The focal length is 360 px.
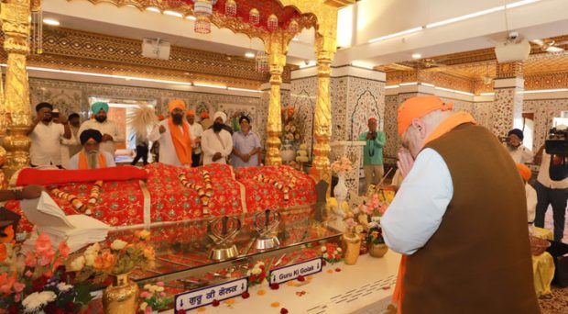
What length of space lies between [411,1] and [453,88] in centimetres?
674

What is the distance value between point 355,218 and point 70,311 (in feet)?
6.75

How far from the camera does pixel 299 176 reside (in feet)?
13.8

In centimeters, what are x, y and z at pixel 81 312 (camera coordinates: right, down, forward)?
(-87, 66, 155)

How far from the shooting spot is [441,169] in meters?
1.24

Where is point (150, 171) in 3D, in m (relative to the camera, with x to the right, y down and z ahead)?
(-1.24, 0.13, 3.37)

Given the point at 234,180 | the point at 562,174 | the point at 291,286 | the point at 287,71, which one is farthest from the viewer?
the point at 287,71

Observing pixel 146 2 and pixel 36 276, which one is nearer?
pixel 36 276

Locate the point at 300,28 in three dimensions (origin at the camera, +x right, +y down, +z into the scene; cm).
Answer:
(22, -164, 462)

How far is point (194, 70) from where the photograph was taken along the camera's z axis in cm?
951

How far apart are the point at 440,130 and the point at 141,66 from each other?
29.0ft

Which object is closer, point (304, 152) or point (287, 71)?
point (304, 152)

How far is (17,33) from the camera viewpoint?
2922 millimetres

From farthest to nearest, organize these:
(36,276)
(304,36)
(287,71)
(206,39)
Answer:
(287,71) → (304,36) → (206,39) → (36,276)

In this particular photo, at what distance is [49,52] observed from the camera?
760cm

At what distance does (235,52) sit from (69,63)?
4172mm

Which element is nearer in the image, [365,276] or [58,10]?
[365,276]

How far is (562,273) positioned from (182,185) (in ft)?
12.1

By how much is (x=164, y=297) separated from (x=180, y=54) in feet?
27.2

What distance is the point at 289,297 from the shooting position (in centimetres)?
202

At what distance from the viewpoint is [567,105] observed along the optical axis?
10.2 meters

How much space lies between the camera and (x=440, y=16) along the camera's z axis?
5.27 m

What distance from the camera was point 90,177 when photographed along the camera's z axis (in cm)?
299
